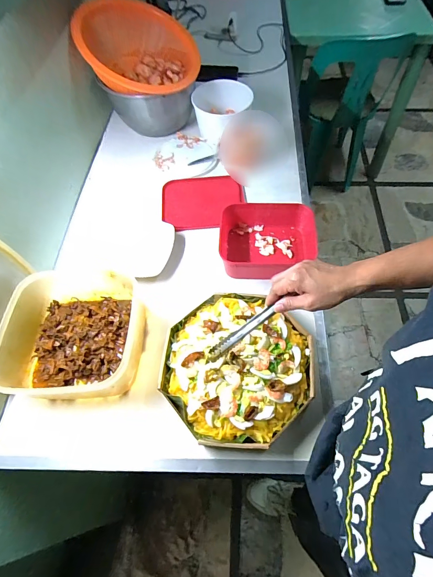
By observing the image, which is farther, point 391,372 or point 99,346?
point 99,346

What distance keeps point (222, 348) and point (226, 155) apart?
0.545 meters

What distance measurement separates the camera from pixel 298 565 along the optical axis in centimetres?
96.6

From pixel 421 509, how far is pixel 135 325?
51.8 cm

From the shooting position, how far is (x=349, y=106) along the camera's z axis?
132.5cm

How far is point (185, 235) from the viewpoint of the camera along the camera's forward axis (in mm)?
738

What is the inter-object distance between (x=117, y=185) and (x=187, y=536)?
1111mm

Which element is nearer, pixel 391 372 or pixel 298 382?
pixel 391 372

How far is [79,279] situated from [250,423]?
1.517 feet

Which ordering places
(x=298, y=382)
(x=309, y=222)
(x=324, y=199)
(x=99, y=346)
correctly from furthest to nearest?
(x=324, y=199), (x=309, y=222), (x=99, y=346), (x=298, y=382)

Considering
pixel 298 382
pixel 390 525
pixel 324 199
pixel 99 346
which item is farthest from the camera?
pixel 324 199

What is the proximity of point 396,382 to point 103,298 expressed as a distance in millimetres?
558

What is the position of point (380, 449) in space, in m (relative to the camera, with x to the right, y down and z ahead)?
(0.126, 0.123, 0.233)

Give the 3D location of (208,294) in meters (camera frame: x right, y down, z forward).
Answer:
(-0.016, 0.014, 0.712)

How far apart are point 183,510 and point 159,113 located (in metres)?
1.238

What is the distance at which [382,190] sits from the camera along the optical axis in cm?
163.8

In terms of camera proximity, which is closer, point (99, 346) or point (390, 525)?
point (390, 525)

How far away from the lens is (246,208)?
68.5 cm

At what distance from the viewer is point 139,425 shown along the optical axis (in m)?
0.541

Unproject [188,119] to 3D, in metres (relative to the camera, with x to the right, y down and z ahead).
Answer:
(-0.078, -0.488, 0.918)

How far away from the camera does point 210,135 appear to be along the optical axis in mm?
863

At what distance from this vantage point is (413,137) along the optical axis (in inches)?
70.07

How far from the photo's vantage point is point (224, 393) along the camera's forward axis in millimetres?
502
